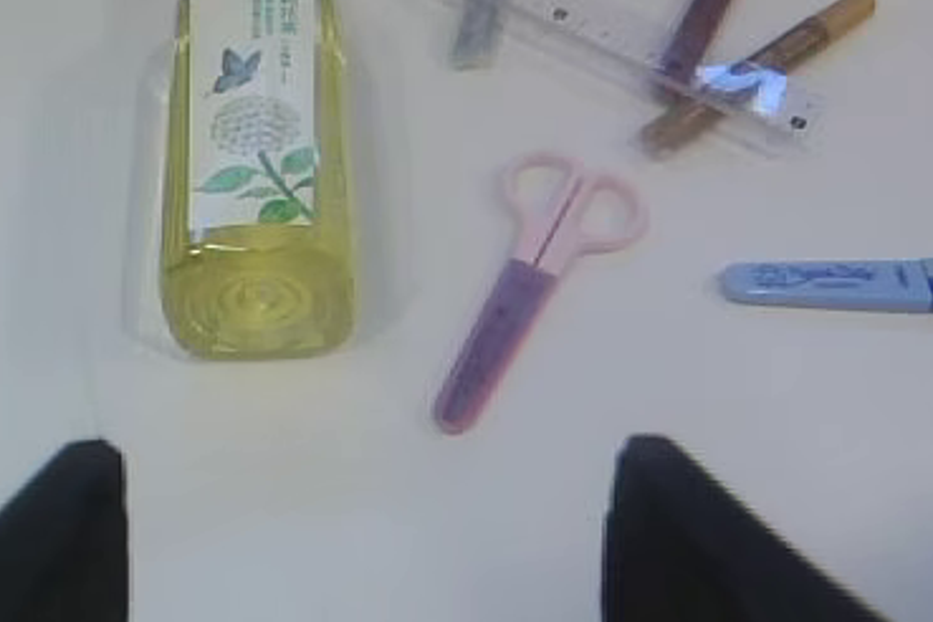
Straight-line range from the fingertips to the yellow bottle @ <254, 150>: 10.7 inches.
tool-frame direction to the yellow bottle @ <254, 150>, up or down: Down.
